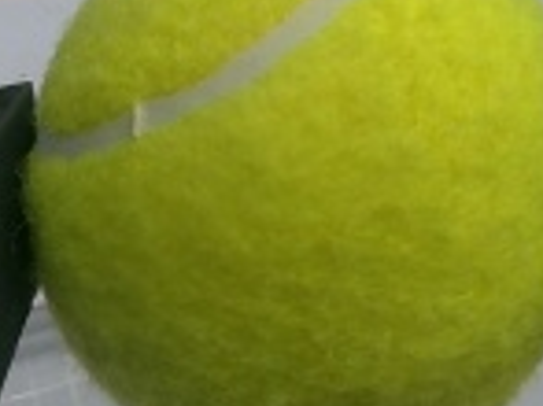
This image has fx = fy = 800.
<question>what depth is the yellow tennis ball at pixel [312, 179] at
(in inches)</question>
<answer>Approx. 2.5 in</answer>
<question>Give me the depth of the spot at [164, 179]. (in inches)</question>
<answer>Approx. 2.6 in</answer>
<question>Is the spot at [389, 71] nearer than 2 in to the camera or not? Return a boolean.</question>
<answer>False</answer>
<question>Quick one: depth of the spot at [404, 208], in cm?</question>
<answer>Approx. 6.4 cm</answer>
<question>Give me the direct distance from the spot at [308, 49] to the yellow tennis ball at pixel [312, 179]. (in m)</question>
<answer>Approx. 0.010 m</answer>
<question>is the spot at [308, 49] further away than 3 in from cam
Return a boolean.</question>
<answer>False</answer>
